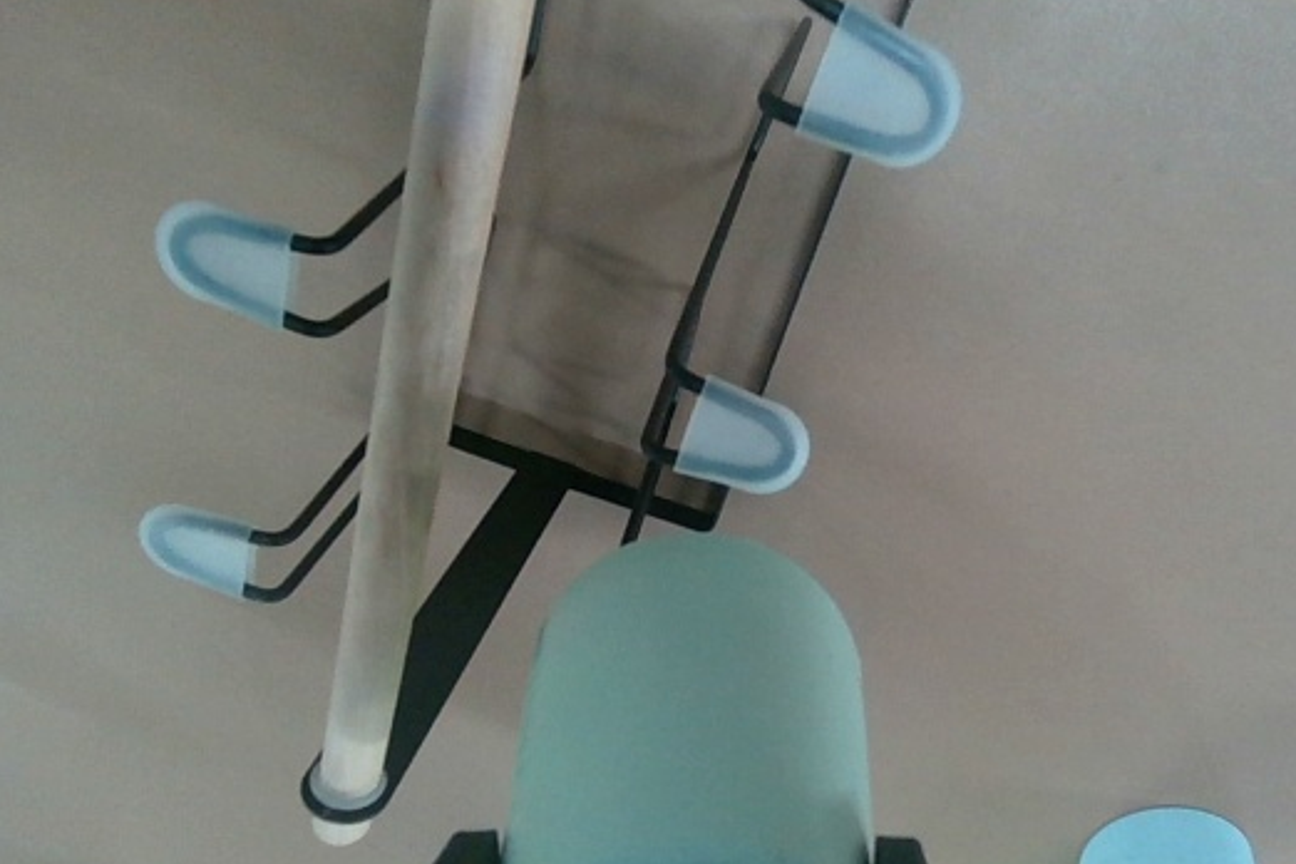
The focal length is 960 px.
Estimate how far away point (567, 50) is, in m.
0.293
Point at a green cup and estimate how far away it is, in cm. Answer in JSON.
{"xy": [684, 842], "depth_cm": 12.9}
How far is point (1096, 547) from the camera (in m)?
0.362
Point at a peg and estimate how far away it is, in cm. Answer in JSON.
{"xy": [748, 440], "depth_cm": 18.9}
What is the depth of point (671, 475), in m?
0.365
